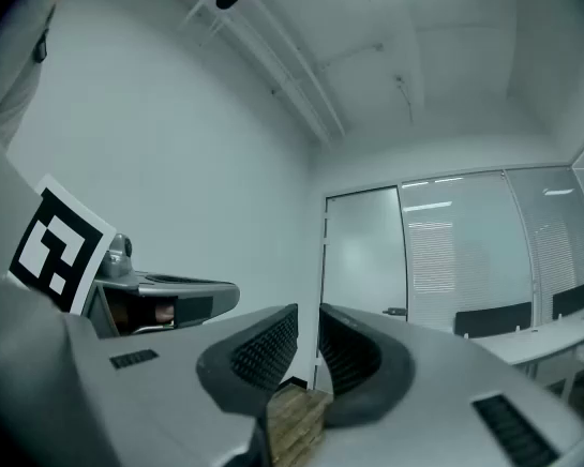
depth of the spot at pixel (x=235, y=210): 1.31 m
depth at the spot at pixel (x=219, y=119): 1.16 m
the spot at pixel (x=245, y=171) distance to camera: 1.41 m
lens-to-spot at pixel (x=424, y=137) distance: 1.47 m
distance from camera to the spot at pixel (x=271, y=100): 1.73 m
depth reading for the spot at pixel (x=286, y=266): 1.79 m
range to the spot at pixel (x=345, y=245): 1.79 m
